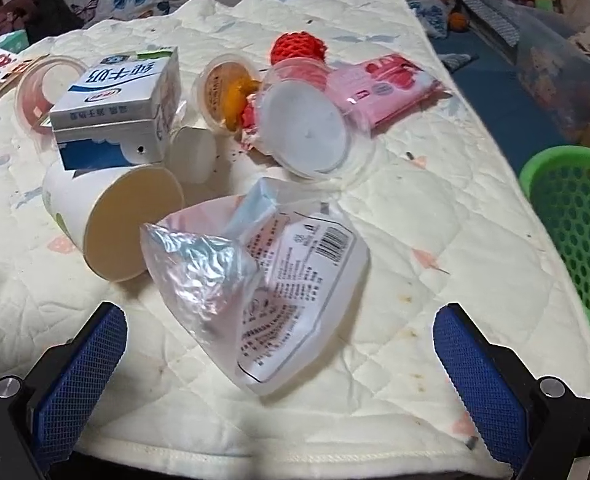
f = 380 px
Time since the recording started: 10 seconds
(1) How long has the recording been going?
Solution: The recording has been going for 10 seconds.
(2) What is the distance between the point @ [308, 122] and the paper cup @ [118, 221], measured point to point?
Solution: 154 mm
(3) Who's farther from the camera here, the surface at [316, 420] or the pink packet @ [382, 85]?
Solution: the pink packet @ [382, 85]
(4) From this vantage point, how far off is the paper cup @ [118, 221]?
Solution: 189 mm
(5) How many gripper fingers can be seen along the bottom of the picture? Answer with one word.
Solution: Two
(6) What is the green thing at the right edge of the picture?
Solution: A green plastic basket with holes
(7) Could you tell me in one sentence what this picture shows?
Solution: A gripper with two blue-padded fingers is over a pale quilted cloth holding a crumpled plastic packet, a paper cup, a small box and other odds and ends.
(8) The point @ [308, 122] — depth?
Solution: 269 mm
